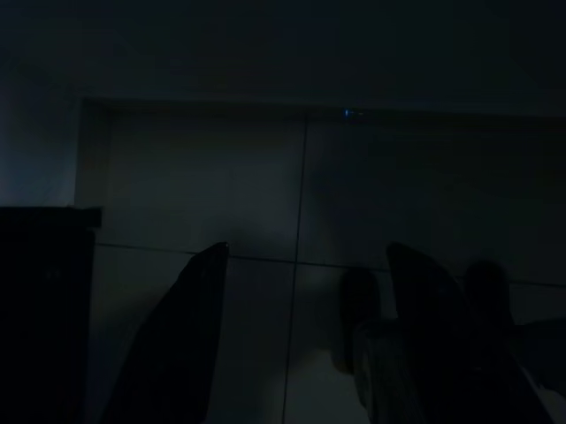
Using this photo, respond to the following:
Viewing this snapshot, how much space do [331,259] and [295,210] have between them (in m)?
0.110

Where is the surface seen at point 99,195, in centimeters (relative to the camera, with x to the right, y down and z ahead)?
(-35.5, -3.3, 68.1)

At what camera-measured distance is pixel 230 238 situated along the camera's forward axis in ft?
2.215

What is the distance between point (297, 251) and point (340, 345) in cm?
19.0

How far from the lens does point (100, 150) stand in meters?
0.676

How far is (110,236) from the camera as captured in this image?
712 millimetres

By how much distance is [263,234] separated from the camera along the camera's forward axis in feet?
2.185

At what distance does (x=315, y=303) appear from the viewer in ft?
2.145

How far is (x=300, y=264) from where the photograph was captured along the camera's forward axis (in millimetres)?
657

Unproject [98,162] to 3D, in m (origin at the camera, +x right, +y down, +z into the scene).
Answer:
(-0.351, -0.095, 0.670)

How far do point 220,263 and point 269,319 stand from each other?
59.2 centimetres

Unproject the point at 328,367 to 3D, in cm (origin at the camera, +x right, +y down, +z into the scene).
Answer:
(8.3, 28.4, 65.1)

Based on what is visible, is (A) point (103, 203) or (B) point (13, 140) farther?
(A) point (103, 203)

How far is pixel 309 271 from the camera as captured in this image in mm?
655

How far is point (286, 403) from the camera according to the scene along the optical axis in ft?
2.168

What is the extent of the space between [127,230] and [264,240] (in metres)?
0.281

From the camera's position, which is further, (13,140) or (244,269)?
(244,269)

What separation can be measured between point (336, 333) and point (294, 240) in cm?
18.7

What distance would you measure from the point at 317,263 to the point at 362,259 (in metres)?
0.082

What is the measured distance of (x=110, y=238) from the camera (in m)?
0.712
